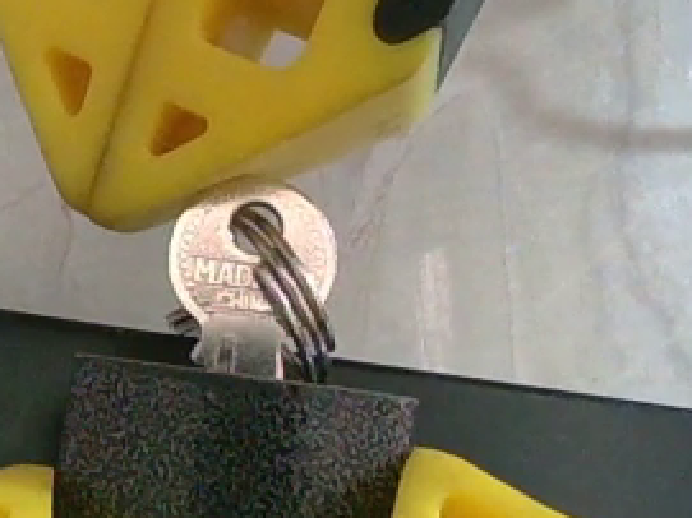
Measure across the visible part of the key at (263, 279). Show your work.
Physical span ≈ 1.6 cm
Edges: (171, 274), (334, 283)
Span in pixels = sqrt((334 - 171)^2 + (283 - 274)^2) = 163 px
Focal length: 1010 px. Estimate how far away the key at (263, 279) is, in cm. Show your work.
Depth = focal length * physical span / span in pixels = 1010 * 1.6 / 163 = 9.9 cm
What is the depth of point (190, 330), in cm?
10.2
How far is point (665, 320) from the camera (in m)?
0.331
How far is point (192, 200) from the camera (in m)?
0.098
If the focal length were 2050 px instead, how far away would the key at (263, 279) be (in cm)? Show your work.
Depth = focal length * physical span / span in pixels = 2050 * 1.6 / 163 = 20.1 cm
